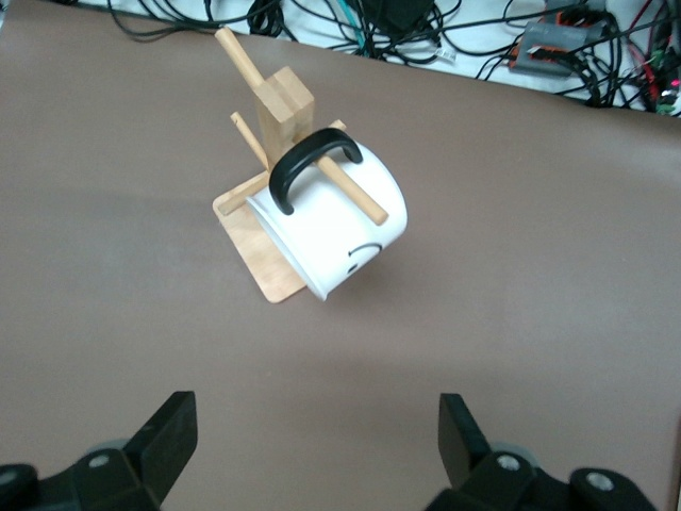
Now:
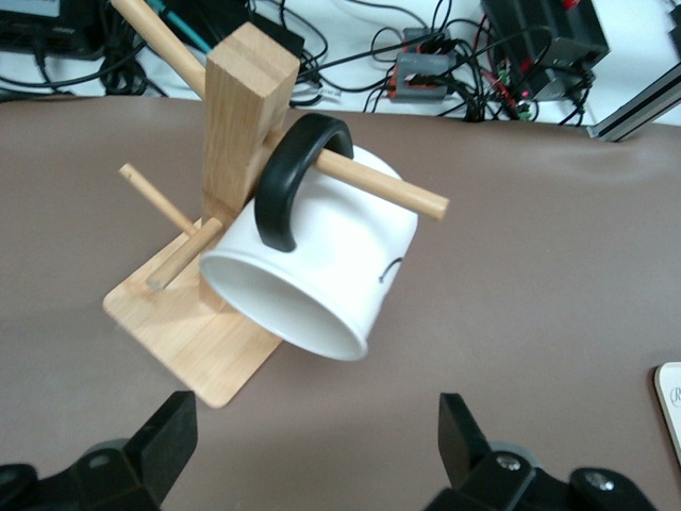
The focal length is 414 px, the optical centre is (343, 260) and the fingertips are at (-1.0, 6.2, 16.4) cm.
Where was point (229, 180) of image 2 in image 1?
[276, 155]
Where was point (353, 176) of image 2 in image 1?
[336, 180]
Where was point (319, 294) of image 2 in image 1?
[298, 253]
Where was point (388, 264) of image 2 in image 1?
[361, 245]
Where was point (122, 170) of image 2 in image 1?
[232, 116]
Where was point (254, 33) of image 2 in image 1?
[289, 74]
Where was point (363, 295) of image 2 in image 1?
[333, 262]
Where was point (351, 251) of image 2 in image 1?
[335, 227]
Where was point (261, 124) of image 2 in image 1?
[284, 133]
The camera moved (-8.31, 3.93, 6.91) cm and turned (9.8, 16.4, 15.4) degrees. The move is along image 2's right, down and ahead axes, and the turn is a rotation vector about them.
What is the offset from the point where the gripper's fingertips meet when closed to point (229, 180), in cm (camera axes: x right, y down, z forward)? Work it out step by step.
In image 1: (276, 155)
Lens distortion: small
With the camera's turn undone = (276, 155) rotated by (-9.8, -16.4, -15.4) degrees = (131, 260)
Parallax in x = 131 - 229 = -98 px
Pixels from centre = 131 - 343 = -212 px
Depth = (focal length * move right - pixels from centre * move ahead) / parallax = (414 * (-8.31) - (-212) * 6.91) / (-98) = (-3440.34 - (-1464.92)) / (-98) = -1975.42 / (-98) = 20.2 cm
Right of the camera = (x - centre x) * depth / focal length = (229 - 343) * 20.2 / 414 = -5.6 cm
Down from the camera = (y - centre y) * depth / focal length = (180 - 260) * 20.2 / 414 = -3.9 cm
From the fingertips = (right, down, depth) - fingertips = (-5.6, -3.9, 20.2) - (-1.0, 6.2, 16.4) = (-4.6, -10.1, 3.8) cm
If I closed now, would that point be between the fingertips? no
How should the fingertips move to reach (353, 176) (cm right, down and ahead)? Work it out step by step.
In image 1: (336, 180)
Lens distortion: small
With the camera's turn undone = (336, 180) rotated by (-9.8, -16.4, -15.4) degrees = (203, 270)
Parallax in x = 203 - 353 = -150 px
Pixels from centre = 203 - 343 = -140 px
Depth = (focal length * move right - pixels from centre * move ahead) / parallax = (414 * (-8.31) - (-140) * 6.91) / (-150) = (-3440.34 - (-967.4)) / (-150) = -2472.94 / (-150) = 16.5 cm
Right of the camera = (x - centre x) * depth / focal length = (353 - 343) * 16.5 / 414 = 0.4 cm
Down from the camera = (y - centre y) * depth / focal length = (176 - 260) * 16.5 / 414 = -3.3 cm
From the fingertips = (right, down, depth) - fingertips = (0.4, -3.3, 16.5) - (-1.0, 6.2, 16.4) = (1.4, -9.5, 0.1) cm
If I closed now, would that point be between the fingertips? no
